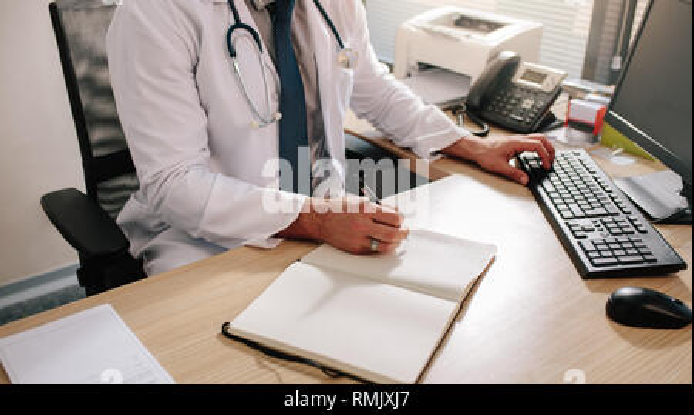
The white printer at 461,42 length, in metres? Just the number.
0.33
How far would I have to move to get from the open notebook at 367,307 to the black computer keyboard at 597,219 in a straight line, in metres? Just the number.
0.42
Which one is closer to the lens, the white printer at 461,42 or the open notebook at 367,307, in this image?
open notebook
